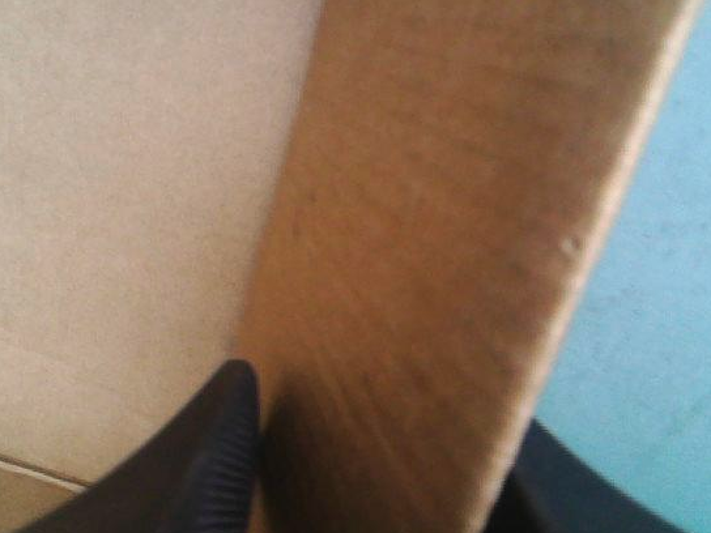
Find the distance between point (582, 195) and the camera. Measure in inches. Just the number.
2.7
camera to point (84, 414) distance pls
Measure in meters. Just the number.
0.180
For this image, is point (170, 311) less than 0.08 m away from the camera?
no
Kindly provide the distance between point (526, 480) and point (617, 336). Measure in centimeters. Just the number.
10.1
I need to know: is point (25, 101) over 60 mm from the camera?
yes
